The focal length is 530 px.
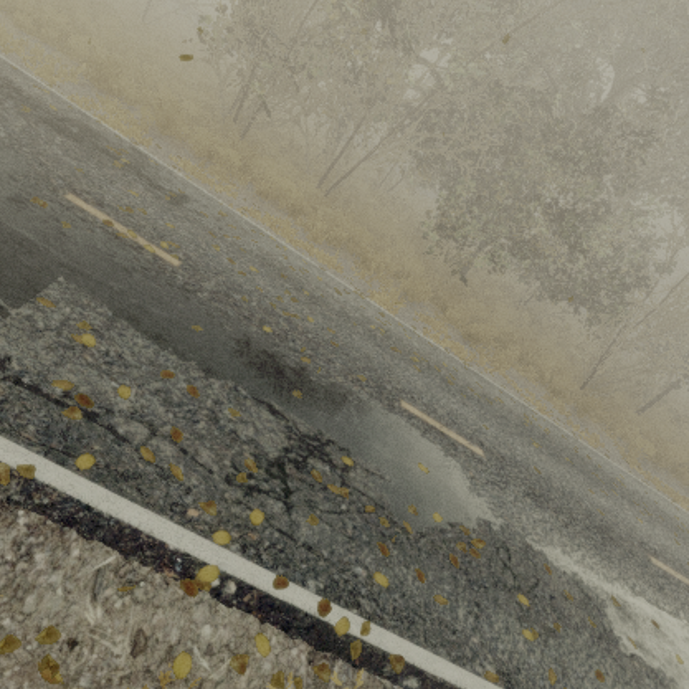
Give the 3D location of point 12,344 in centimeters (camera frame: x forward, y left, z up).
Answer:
(397, 261, 0)

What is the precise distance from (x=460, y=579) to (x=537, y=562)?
164cm

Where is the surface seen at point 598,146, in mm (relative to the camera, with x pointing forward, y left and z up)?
(13478, -6098, 4762)

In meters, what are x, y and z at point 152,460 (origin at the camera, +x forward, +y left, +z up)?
(3.97, 1.49, -0.90)

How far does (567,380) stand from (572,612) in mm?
9563

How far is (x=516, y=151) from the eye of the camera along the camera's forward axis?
1603 cm

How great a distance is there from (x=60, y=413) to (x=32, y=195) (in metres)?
3.17

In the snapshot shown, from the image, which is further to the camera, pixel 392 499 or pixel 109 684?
pixel 392 499

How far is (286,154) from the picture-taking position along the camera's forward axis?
16922 millimetres

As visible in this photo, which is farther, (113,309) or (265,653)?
(113,309)

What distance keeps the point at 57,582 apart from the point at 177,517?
35.6 inches

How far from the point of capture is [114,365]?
448 cm

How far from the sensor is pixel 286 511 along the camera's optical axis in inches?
175

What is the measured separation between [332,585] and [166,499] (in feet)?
4.94

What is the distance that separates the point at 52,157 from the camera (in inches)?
263

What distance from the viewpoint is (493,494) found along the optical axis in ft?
22.8

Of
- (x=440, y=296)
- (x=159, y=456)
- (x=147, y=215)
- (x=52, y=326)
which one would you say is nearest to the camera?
(x=159, y=456)

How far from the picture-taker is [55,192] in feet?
19.8

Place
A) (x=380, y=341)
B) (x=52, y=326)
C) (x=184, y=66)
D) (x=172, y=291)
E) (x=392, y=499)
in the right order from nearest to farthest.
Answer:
(x=52, y=326) → (x=392, y=499) → (x=172, y=291) → (x=380, y=341) → (x=184, y=66)

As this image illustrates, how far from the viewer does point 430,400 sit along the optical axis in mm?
8134

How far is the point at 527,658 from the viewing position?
4.95 metres

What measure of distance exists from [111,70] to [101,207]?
7.29 metres

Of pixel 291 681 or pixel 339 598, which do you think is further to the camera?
pixel 339 598
